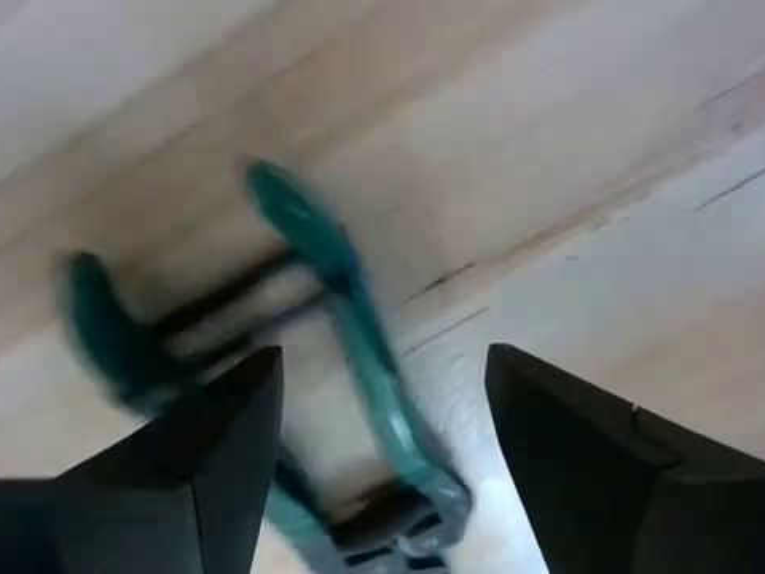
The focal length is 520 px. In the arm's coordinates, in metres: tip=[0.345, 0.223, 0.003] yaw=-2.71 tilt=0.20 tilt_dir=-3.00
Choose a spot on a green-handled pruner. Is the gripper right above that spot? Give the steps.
Green-handled pruner: pixel (397, 534)
Where the gripper would land: (390, 355)
Offset right in the image: about 0.004 m
Offset up in the image: about -0.057 m
Image right, in the arm's axes = (cos(yaw), sin(yaw)) = (cos(-2.71), sin(-2.71)) = (-0.908, -0.418)
Image up, in the arm's axes = (-sin(yaw), cos(yaw)) = (0.418, -0.908)
Move = offset right * image right + offset up * image up = 0.004 * (-0.908, -0.418) + (-0.057) * (0.418, -0.908) = (-0.027, 0.050) m
New position = tip + move = (0.345, 0.223) + (-0.027, 0.050) = (0.318, 0.273) m
Distance to move = sqrt((-0.027)^2 + 0.050^2) = 0.057 m
Lined up (within 0.02 m)? 0.057 >= 0.02, so no
